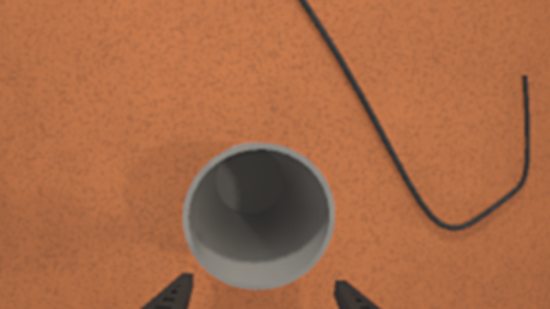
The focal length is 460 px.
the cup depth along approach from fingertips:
18.9 cm
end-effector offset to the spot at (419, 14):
13.2 cm right, 13.3 cm up, 20.3 cm forward
